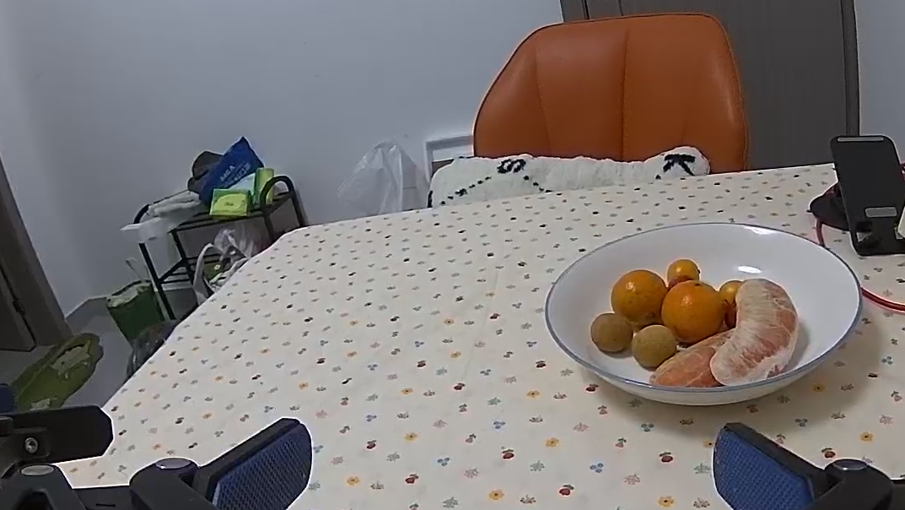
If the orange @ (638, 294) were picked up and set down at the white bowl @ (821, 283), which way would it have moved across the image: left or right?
right
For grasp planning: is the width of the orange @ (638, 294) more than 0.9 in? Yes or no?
yes
